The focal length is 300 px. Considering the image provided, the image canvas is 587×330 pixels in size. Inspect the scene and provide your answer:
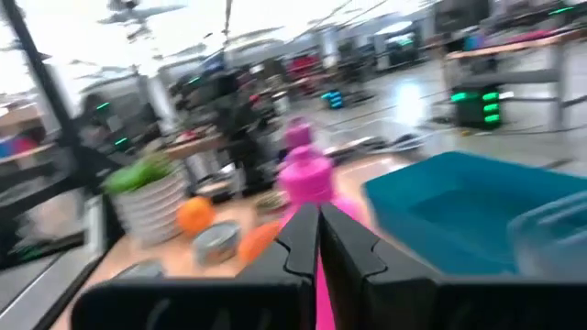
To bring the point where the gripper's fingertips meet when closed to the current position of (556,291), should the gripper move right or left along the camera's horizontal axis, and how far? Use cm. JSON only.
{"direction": "right", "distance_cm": 2.1}

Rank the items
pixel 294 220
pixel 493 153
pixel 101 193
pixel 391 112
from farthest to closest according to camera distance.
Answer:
pixel 391 112
pixel 493 153
pixel 101 193
pixel 294 220

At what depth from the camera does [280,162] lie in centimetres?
80.4

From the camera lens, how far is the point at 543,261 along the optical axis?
0.283 metres

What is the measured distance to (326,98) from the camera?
607.6cm

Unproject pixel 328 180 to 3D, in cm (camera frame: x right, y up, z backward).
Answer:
(3.1, -1.5, -25.5)

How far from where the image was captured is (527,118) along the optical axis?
3.084 meters

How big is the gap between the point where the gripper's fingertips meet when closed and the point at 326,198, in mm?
149

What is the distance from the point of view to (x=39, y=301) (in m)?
0.527

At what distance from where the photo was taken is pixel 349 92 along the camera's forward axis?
19.819ft

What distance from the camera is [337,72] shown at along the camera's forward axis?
5932 millimetres

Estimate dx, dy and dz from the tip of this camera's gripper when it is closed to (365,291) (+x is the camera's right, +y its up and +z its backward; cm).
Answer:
(0.5, -0.8, 4.7)

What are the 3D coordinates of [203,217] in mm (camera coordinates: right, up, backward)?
(-179, -112, -602)

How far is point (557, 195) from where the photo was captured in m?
0.371

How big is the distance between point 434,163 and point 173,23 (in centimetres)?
515.3

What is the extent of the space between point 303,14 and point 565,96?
430.3 centimetres

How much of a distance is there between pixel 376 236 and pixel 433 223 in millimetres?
422

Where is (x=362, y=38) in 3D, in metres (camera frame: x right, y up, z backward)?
(1.371, 2.407, -5.759)

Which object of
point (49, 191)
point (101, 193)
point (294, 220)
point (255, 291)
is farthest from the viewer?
point (49, 191)

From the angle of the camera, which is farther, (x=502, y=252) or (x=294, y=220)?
(x=502, y=252)

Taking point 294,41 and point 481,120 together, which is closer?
point 481,120

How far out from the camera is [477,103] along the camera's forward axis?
315.0 centimetres

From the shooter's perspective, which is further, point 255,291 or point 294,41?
point 294,41

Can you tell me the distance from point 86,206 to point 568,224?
897mm

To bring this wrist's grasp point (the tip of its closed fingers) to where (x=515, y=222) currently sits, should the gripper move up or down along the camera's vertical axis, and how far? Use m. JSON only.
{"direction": "down", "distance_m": 0.060}

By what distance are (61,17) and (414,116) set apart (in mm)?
4688

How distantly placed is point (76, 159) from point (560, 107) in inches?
136.58
